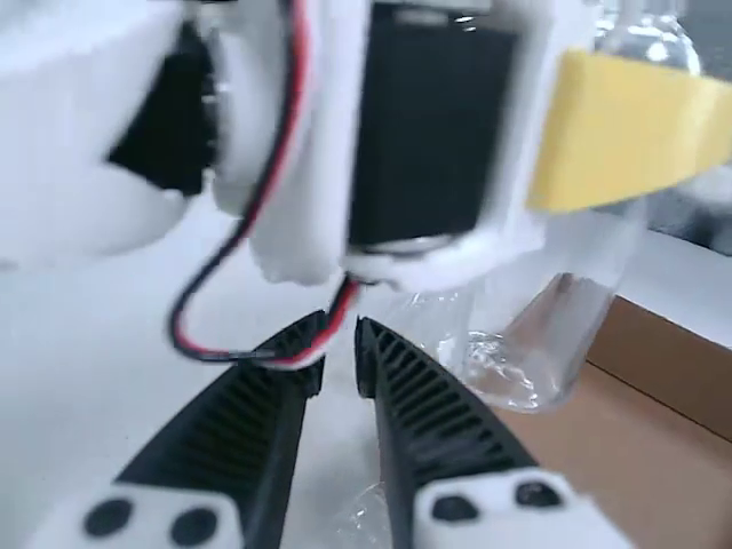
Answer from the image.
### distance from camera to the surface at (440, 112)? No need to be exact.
It's roughly 3 inches from the lens.

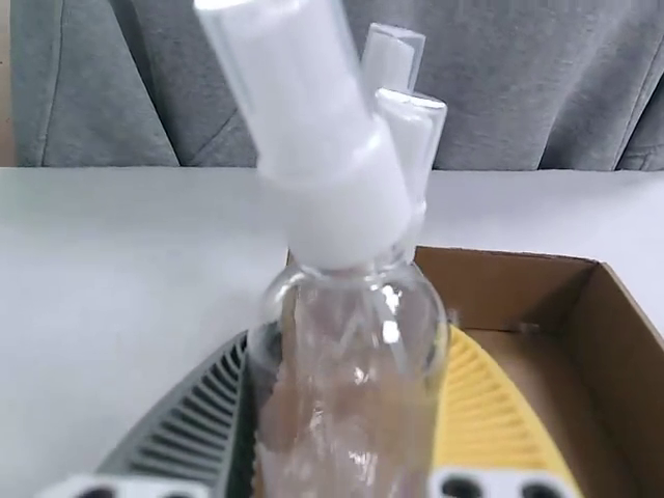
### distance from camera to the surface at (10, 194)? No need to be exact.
It's roughly 14 inches from the lens.

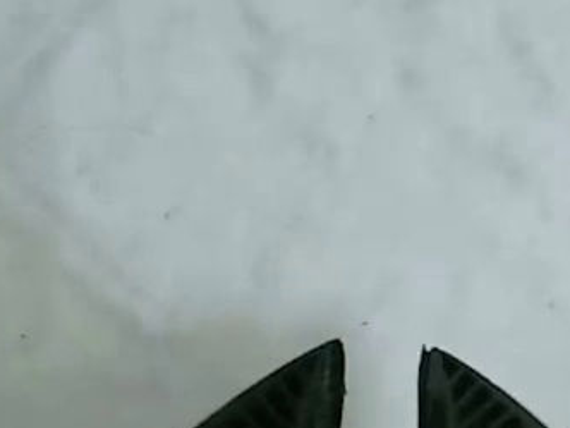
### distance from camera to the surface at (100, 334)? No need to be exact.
It's roughly 6 inches from the lens.

